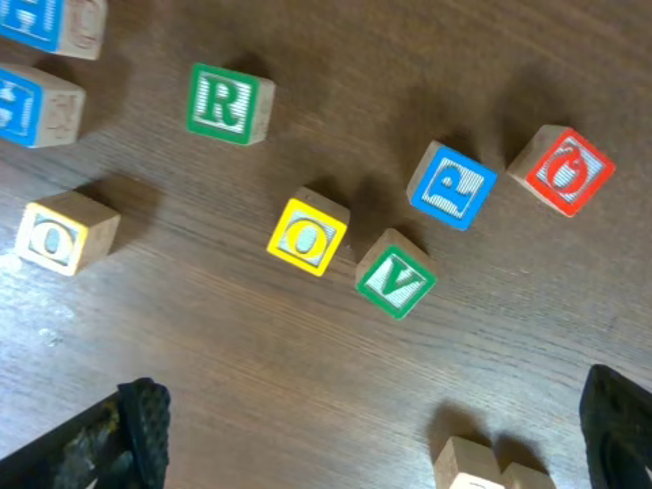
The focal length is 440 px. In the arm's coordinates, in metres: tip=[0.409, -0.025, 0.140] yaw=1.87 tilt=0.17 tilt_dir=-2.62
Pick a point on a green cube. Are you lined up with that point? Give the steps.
Green cube: pixel (397, 279)
Spot straight below the gripper: (369, 228)
Offset right in the picture ≈ 0.015 m
Offset up in the picture ≈ -0.017 m
Picture right, in the arm's axes = (cos(yaw), sin(yaw)) = (cos(1.87), sin(1.87)) = (-0.295, 0.956)
Picture up, in the arm's axes = (-sin(yaw), cos(yaw)) = (-0.956, -0.295)
Move = offset right · picture right + offset up · picture up = 0.015 · (-0.295, 0.956) + (-0.017) · (-0.956, -0.295) = (0.012, 0.019) m
New position = tip + move = (0.409, -0.025) + (0.012, 0.019) = (0.421, -0.006) m
Distance to move = √(0.012² + 0.019²) = 0.022 m
Lined up (within 0.02 m)? 0.022 ≥ 0.02, so no
